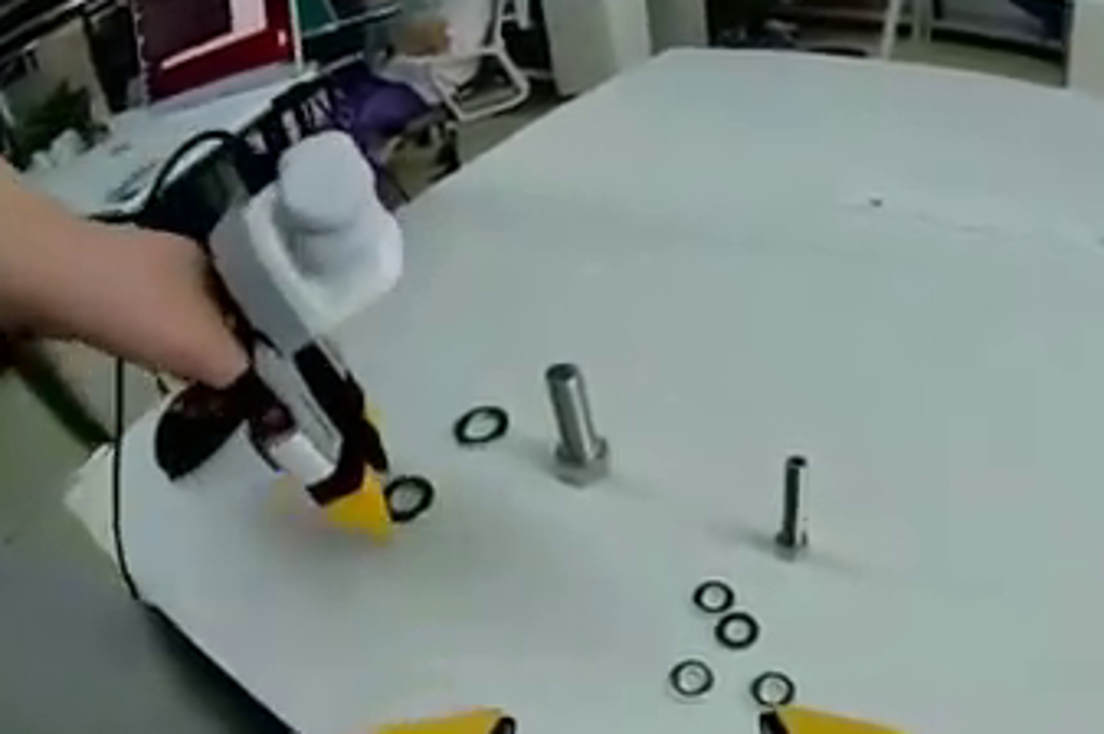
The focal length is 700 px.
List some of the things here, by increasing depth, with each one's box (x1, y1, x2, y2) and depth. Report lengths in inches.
- black metal ring: [668, 659, 714, 701], 11.1 in
- metal bolt: [547, 364, 609, 485], 14.6 in
- black metal ring: [383, 475, 436, 524], 15.4 in
- black metal ring: [452, 406, 511, 446], 16.9 in

